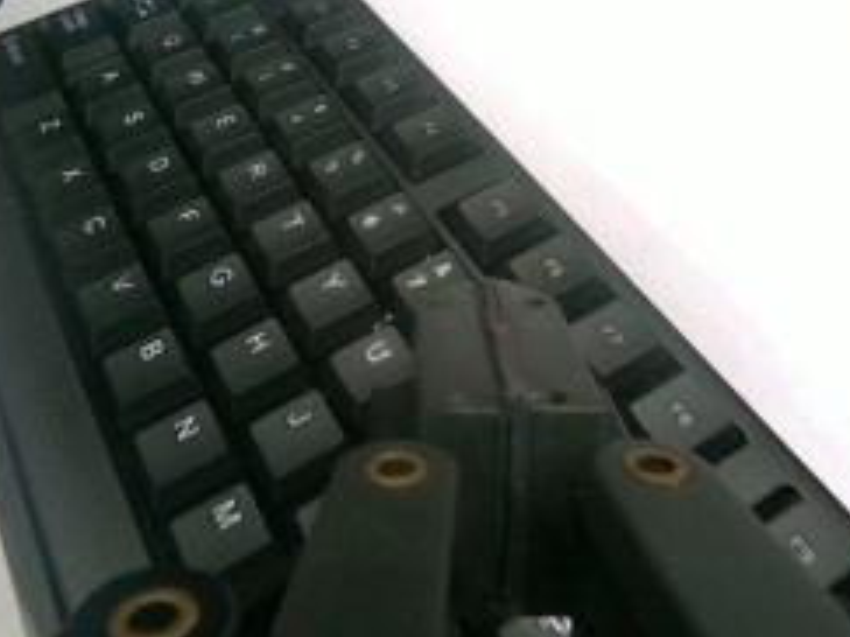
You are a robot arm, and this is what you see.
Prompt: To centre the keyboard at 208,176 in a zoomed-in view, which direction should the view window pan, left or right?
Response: left

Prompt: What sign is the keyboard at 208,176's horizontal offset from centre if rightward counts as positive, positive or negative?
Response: negative

